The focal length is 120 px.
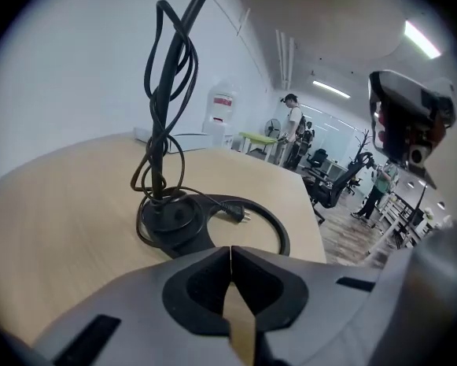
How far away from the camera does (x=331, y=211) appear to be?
1819 millimetres

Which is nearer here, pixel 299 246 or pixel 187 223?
pixel 187 223

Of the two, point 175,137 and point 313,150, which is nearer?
point 175,137

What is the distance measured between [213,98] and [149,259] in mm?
1457

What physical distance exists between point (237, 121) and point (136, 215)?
2.240 meters

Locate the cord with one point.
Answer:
(163, 101)

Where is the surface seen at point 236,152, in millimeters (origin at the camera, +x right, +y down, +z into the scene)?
(41, -158, 598)

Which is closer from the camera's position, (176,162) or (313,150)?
(176,162)

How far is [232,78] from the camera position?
1.340 m

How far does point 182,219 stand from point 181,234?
23 mm

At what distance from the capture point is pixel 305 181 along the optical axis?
1.357m

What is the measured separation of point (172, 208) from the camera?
157mm

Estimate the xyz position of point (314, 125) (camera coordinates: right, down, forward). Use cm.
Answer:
(311.0, -211.0, 347.7)

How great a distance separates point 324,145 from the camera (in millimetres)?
3476

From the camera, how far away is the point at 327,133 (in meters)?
3.330

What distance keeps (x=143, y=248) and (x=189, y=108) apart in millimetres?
1221

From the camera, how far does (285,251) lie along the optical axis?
14.4 cm

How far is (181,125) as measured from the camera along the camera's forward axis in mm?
1015
